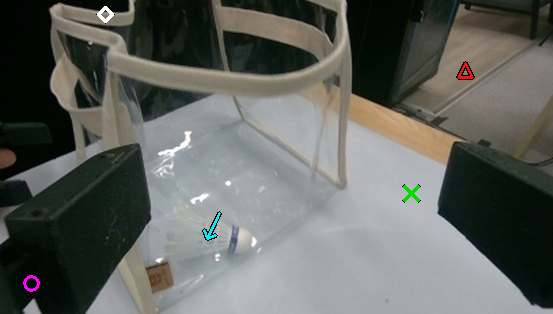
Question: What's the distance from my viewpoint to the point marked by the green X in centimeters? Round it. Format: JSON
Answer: {"result_cm": 35}

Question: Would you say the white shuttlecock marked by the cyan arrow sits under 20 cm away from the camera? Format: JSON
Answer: {"result": false}

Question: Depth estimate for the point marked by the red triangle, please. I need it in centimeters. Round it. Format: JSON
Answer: {"result_cm": 217}

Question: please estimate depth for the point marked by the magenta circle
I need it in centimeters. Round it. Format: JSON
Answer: {"result_cm": 6}

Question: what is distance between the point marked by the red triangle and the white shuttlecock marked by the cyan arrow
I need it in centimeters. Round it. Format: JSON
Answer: {"result_cm": 247}

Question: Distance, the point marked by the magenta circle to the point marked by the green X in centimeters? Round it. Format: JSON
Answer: {"result_cm": 36}

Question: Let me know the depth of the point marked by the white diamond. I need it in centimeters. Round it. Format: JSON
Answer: {"result_cm": 27}

